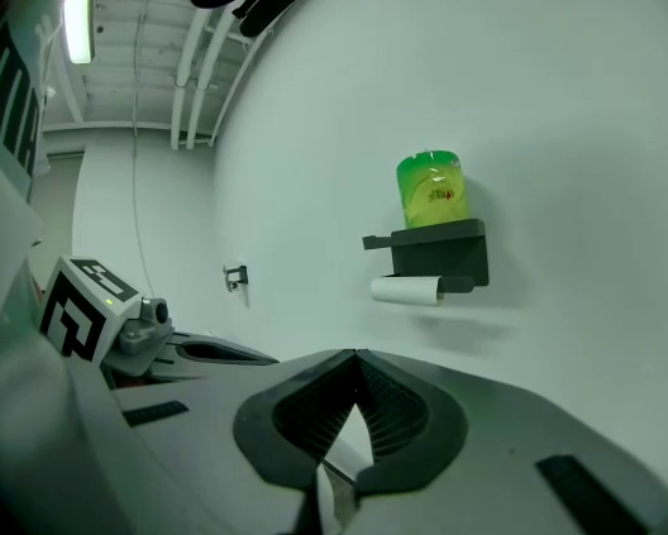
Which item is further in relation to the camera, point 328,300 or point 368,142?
point 328,300

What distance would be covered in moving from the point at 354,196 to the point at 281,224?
1.235ft

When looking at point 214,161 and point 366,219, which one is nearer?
point 366,219

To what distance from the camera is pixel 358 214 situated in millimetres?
415

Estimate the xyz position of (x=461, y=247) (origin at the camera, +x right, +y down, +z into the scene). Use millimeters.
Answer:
(202, -31, 263)

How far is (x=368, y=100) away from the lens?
342 millimetres

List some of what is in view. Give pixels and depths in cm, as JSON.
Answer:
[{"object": "small metal hook", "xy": [235, 276], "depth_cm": 115.1}, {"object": "roll", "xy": [406, 290], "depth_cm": 24.3}]

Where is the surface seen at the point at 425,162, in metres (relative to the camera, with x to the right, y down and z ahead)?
(0.114, -0.133, 0.203)

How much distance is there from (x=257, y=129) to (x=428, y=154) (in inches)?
40.38

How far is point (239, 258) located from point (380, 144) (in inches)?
44.74

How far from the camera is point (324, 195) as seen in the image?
49.7 centimetres

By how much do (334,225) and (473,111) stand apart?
0.381m

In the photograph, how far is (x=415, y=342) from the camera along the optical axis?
1.142 feet

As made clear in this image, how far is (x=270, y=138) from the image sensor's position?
29.02 inches

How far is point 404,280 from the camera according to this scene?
25.6 centimetres

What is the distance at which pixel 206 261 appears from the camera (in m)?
2.058

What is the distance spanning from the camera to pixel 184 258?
1.903 m

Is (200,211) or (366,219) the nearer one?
(366,219)
